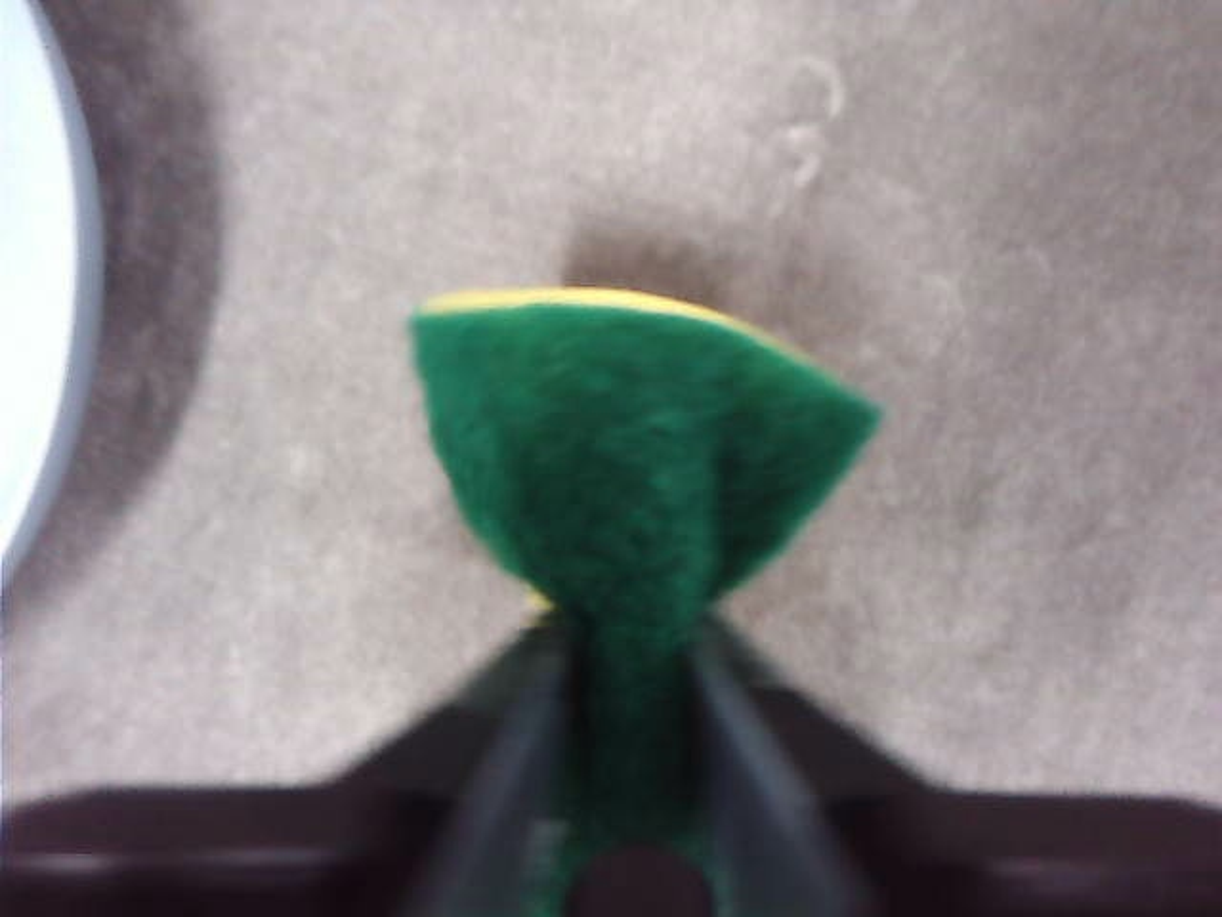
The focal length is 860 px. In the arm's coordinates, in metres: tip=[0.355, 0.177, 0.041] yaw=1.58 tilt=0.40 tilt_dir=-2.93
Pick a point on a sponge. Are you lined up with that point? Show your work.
Sponge: pixel (631, 459)
Spot straight below the gripper: (638, 594)
Gap right in the image ≈ 0.002 m
Gap up in the image ≈ 0.025 m
Image right, in the arm's axes = (cos(yaw), sin(yaw)) = (cos(1.58), sin(1.58)) = (-0.009, 1.000)
Image up, in the arm's axes = (-sin(yaw), cos(yaw)) = (-1.000, -0.009)
Move = gap right × image right + gap up × image up = 0.002 × (-0.009, 1.000) + 0.025 × (-1.000, -0.009) = (-0.025, 0.002) m
New position = tip + move = (0.355, 0.177) + (-0.025, 0.002) = (0.330, 0.179) m
Length of the move = √((-0.025)² + 0.002²) = 0.025 m
Lined up (within 0.02 m)? 0.025 ≥ 0.02, so no
